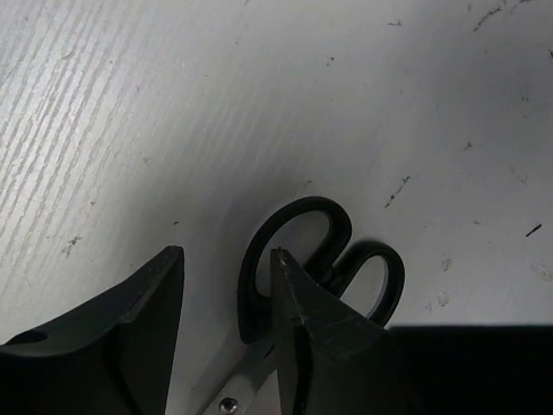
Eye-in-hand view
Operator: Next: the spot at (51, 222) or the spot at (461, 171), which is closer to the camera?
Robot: The spot at (51, 222)
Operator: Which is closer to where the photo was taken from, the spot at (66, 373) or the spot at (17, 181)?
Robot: The spot at (66, 373)
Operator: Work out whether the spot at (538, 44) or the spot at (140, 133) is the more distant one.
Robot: The spot at (538, 44)
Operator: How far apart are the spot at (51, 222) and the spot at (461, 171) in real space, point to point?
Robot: Around 161 millimetres
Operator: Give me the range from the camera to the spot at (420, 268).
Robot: Around 190 millimetres
